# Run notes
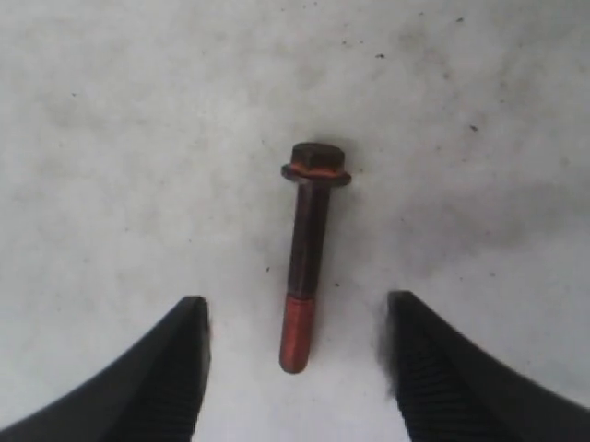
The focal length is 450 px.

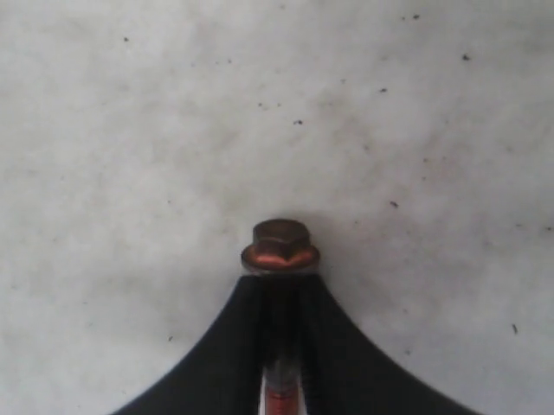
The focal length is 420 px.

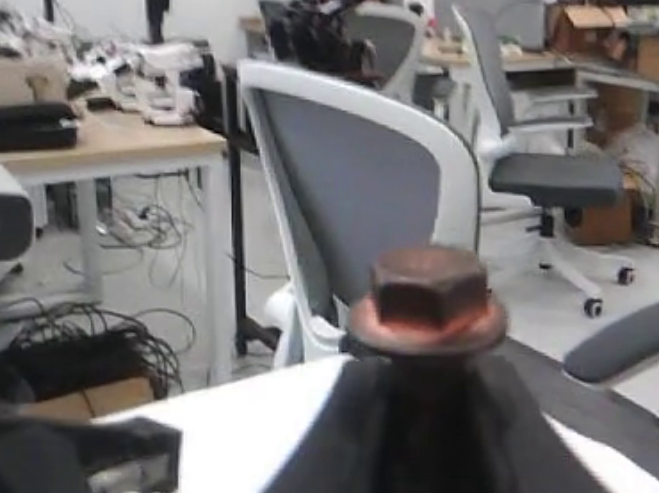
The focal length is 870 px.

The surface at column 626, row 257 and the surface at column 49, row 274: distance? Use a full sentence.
distance from the surface at column 626, row 257 to the surface at column 49, row 274 is roughly 223.3 cm
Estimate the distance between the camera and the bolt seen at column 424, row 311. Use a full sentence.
The bolt seen at column 424, row 311 lies at roughly 10.5 cm from the camera.
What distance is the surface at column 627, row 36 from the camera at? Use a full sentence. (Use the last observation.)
The distance between the lens and the surface at column 627, row 36 is 356.1 cm.
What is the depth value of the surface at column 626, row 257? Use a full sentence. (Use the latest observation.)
The distance from the camera to the surface at column 626, row 257 comes out to 343.4 cm.
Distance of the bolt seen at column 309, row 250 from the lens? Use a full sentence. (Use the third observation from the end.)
The bolt seen at column 309, row 250 sits 13.5 cm from the camera.
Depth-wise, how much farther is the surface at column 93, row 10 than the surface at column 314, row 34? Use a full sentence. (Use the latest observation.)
Relative to the surface at column 314, row 34, the surface at column 93, row 10 is further back by 241.0 cm.
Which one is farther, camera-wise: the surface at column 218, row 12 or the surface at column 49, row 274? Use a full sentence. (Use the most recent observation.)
In terms of distance to the camera, between the surface at column 218, row 12 and the surface at column 49, row 274 the larger belongs to the surface at column 218, row 12.
